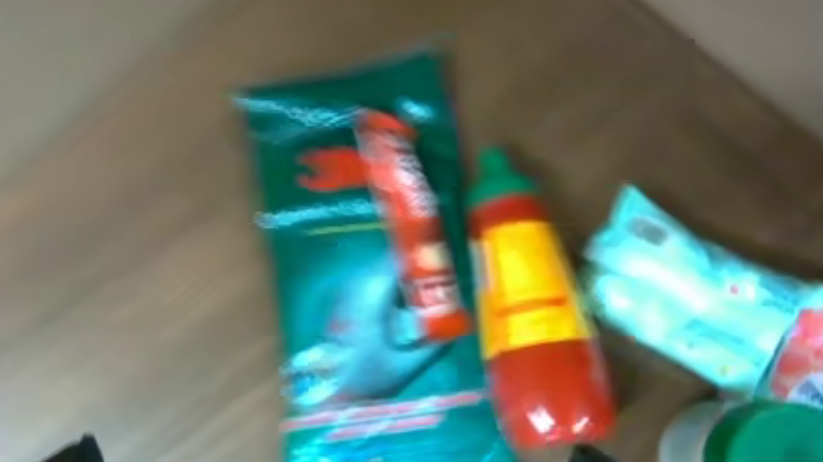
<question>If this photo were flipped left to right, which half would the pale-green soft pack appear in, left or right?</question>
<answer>left</answer>
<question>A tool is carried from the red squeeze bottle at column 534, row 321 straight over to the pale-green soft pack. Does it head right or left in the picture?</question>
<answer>right</answer>
